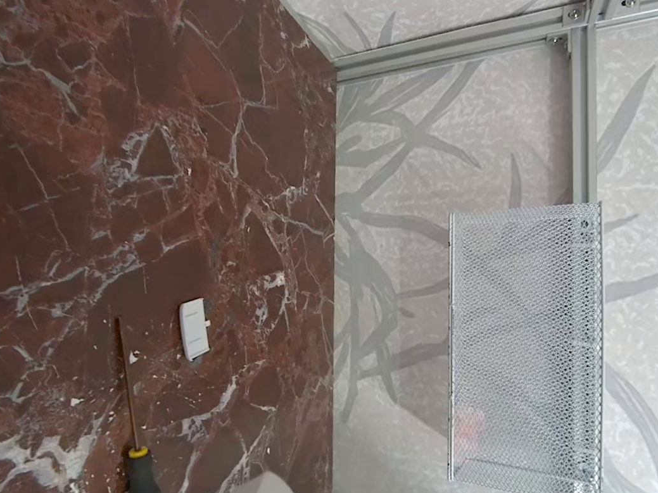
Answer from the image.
[request] In the actual world, the small white cover at 194,330 is how far from the surface at 85,249?
a: 19.1 centimetres b: 8.0 centimetres c: 12.4 centimetres
[reply] c: 12.4 centimetres
[request] Is the surface at 85,249 more than 20 centimetres from where the picture was taken?
a: No b: Yes
[reply] b: Yes
[request] Compute the depth of the small white cover at 194,330 in camera coordinates.
a: 79.9 centimetres b: 9.4 centimetres c: 19.2 centimetres d: 39.2 centimetres
[reply] d: 39.2 centimetres
[request] camera to the screwdriver at 141,481 distance pls
a: 55.4 centimetres b: 31.0 centimetres
[reply] b: 31.0 centimetres
[request] depth of the surface at 265,115
a: 52.6 centimetres b: 74.1 centimetres
[reply] a: 52.6 centimetres
[request] Is the distance from the camera to the surface at 600,36 greater than the distance to the surface at 114,124?
a: Yes b: No
[reply] a: Yes
